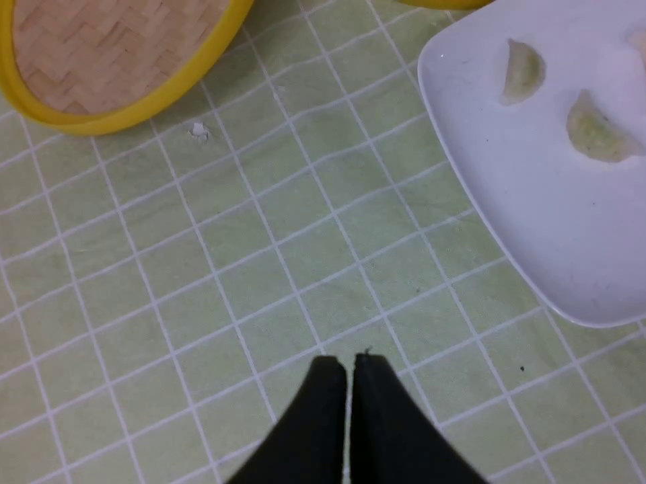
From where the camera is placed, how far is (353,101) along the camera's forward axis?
0.452 m

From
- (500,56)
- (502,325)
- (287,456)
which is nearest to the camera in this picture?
(287,456)

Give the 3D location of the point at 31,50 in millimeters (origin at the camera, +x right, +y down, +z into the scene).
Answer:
(-235, -155, 501)

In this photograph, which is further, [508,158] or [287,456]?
[508,158]

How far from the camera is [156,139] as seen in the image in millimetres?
471

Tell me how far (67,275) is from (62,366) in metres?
0.066

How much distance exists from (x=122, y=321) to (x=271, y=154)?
16.1cm

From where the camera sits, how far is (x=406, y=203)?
1.391 ft

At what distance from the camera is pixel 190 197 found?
1.487 ft

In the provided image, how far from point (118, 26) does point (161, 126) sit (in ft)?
0.292

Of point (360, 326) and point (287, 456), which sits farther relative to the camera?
point (360, 326)

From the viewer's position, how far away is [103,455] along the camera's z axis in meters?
0.413

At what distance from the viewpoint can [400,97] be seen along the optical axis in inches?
17.61

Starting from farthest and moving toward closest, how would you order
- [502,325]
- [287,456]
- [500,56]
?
[500,56]
[502,325]
[287,456]

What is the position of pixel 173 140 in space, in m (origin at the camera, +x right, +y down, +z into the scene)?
(-0.114, -0.077, 0.468)

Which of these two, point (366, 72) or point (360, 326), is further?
point (366, 72)

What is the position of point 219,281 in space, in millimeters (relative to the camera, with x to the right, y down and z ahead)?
(-74, 29, 433)

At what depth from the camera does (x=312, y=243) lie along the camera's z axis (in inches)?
16.87

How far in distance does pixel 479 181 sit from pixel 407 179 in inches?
1.96

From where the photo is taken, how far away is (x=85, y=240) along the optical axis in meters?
0.458

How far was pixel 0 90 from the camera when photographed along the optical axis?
0.477 metres

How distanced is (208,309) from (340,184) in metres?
0.129

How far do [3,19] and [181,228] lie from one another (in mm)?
244
